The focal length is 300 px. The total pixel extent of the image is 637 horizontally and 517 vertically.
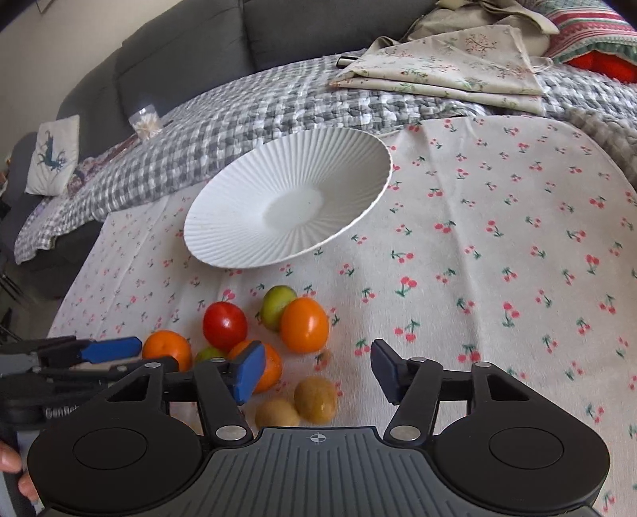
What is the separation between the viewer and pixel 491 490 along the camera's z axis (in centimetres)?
3.5

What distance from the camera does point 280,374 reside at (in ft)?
0.616

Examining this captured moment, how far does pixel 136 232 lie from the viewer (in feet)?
1.360

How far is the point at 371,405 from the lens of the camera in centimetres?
16.1

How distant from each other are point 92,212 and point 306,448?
0.702 meters

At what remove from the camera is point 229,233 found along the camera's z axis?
0.932 feet

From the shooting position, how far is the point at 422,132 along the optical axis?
11.82 inches

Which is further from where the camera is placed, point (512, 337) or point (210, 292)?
point (210, 292)

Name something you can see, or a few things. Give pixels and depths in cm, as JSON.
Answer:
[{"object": "grey sofa", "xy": [198, 52], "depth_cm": 69.5}]

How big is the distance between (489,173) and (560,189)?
0.251 ft

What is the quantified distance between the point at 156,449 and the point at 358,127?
0.376 m

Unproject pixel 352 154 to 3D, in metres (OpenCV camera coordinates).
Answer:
(0.034, -0.125, 0.289)

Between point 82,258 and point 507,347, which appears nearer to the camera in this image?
point 507,347

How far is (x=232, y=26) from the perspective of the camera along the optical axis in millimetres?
651

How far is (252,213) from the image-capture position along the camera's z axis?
311 millimetres

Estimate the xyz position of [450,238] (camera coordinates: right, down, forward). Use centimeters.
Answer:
(10.4, -2.9, 22.1)

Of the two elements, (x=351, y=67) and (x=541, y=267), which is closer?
(x=541, y=267)

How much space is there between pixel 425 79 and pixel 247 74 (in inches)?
26.73
